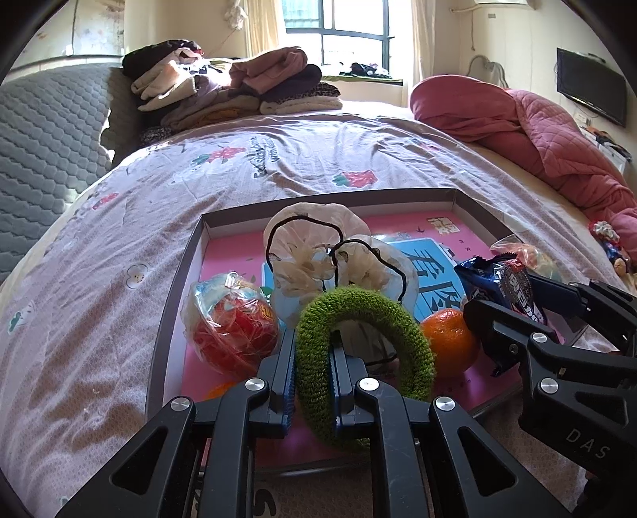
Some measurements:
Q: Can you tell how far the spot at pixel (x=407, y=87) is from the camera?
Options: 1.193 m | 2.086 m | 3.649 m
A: 2.086 m
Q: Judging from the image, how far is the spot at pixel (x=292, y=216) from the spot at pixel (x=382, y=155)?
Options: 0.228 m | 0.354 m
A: 0.354 m
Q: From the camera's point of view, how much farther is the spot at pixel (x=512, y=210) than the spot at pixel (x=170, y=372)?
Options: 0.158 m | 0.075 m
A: 0.158 m
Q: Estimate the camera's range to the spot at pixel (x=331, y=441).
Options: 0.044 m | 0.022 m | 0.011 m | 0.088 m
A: 0.088 m
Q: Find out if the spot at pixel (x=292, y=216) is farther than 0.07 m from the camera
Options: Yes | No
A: Yes
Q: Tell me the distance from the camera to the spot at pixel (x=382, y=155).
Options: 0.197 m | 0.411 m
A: 0.411 m
